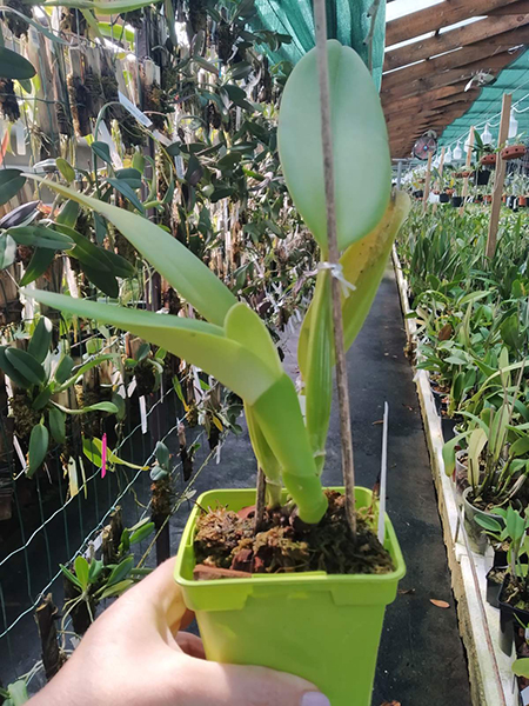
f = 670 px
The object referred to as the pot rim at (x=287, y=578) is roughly 12.9cm long.
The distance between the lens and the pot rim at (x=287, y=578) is 38.3cm.
